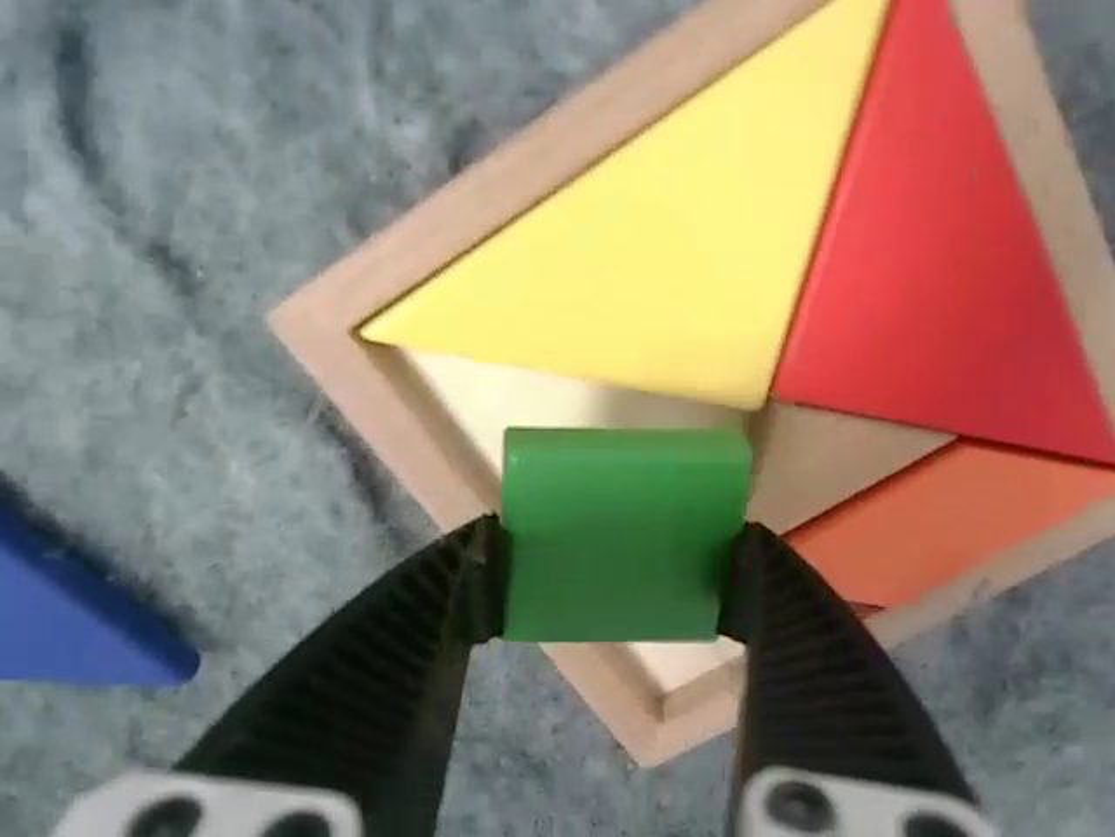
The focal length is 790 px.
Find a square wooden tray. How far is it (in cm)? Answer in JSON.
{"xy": [664, 698], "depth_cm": 17.1}
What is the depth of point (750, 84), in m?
0.118
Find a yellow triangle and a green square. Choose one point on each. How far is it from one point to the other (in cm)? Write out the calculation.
Yellow triangle: pixel (652, 278), depth ≈ 12.9 cm
Green square: pixel (621, 518), depth ≈ 11.5 cm
Offset across the image ≈ 3.8 cm
Depth offset = 12.9 − 11.5 = 1.4 cm
Distance = √(offset across the image² + depth offset²) = √(3.8² + 1.4²) = 4.0 cm
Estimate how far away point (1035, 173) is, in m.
0.125
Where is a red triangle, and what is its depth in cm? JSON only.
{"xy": [931, 323], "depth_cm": 13.3}
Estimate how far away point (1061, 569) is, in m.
0.166
